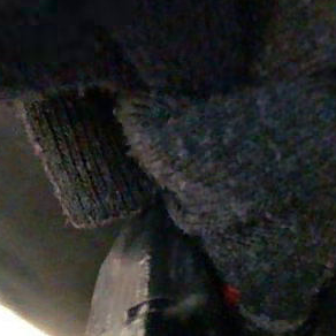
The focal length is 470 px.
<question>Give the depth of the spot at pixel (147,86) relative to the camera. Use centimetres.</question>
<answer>Approximately 5.5 centimetres.</answer>
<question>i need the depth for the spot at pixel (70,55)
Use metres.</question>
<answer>Approximately 0.055 metres.</answer>
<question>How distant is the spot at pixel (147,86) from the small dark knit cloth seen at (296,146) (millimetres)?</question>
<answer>Approximately 19 millimetres.</answer>
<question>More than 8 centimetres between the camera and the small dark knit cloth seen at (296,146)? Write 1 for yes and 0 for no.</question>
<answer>0</answer>
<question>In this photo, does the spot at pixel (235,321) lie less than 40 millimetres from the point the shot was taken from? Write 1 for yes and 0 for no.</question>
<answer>0</answer>
